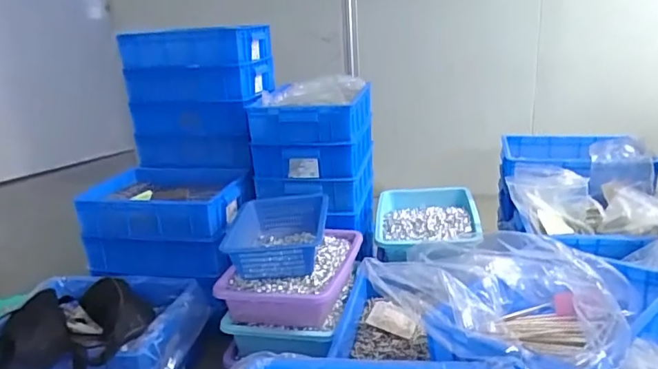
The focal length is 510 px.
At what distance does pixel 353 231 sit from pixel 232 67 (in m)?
0.62

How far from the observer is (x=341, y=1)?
6.681 ft

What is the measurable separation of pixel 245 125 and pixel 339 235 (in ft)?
1.37

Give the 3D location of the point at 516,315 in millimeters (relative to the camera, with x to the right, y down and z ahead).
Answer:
(390, 273, 1054)

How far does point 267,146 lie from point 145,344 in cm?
61.0

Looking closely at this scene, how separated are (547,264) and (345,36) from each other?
154.1 centimetres

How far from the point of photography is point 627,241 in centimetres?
116.8

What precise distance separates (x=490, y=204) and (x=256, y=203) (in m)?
1.08

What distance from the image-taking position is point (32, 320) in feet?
3.45

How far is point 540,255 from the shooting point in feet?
3.36

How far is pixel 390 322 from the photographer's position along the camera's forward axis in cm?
121.0

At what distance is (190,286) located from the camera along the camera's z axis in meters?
1.35

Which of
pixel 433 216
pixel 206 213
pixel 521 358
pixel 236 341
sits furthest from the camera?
pixel 433 216

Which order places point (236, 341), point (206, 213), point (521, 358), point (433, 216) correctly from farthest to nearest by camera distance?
point (433, 216) → point (206, 213) → point (236, 341) → point (521, 358)

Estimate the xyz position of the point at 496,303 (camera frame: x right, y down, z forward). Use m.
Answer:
(0.325, 0.230, 0.982)

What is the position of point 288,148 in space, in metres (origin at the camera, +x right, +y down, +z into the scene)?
(-0.112, -0.101, 1.410)

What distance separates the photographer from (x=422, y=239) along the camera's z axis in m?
1.42

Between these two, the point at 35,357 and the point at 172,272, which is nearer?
the point at 35,357

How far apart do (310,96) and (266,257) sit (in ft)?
1.90

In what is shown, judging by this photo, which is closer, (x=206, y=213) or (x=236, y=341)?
(x=236, y=341)

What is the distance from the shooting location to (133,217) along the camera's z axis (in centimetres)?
140.1

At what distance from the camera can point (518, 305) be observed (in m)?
1.07

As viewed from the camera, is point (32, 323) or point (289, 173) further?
point (289, 173)
